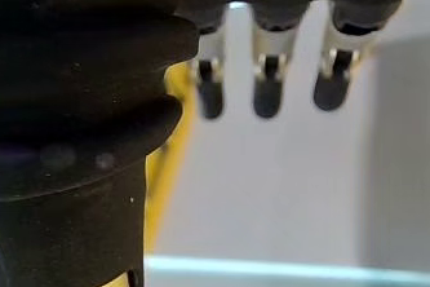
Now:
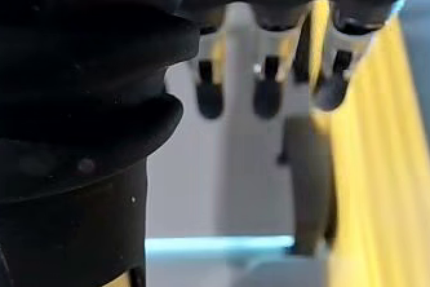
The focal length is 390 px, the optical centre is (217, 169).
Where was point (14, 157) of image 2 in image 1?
on the gripper
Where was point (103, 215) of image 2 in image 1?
on the gripper
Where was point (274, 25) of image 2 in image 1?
on the gripper
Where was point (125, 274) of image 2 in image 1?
on the gripper
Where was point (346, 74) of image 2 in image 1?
on the gripper
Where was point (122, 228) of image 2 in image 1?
on the gripper
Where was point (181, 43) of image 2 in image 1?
on the gripper
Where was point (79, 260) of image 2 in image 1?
on the gripper
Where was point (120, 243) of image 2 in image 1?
on the gripper
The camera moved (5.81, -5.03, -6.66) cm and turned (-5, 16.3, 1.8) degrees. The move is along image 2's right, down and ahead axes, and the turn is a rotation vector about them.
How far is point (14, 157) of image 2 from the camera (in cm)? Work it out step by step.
In image 1: it moves with the camera, so can't triangulate
Depth by eye ≈ 5.6 cm
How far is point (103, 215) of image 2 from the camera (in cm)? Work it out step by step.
In image 1: it moves with the camera, so can't triangulate
Depth by eye ≈ 7.1 cm
